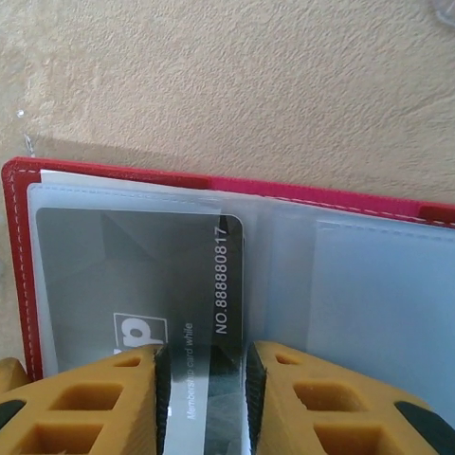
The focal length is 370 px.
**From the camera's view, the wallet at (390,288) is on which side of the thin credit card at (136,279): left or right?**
right

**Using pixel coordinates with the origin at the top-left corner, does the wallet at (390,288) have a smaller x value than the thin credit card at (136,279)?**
no

